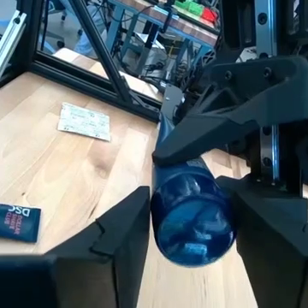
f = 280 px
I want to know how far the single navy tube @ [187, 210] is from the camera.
approx. 9.0 cm
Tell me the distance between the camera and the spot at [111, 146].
approx. 49.2 cm
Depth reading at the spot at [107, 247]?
approx. 6.2 cm
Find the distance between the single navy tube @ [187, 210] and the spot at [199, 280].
approx. 30.0 cm
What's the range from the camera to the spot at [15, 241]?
approx. 30.6 cm
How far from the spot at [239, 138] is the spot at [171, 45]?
approx. 302.4 cm
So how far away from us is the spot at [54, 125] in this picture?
approx. 48.0 cm
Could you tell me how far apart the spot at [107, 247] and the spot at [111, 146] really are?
approx. 43.6 cm
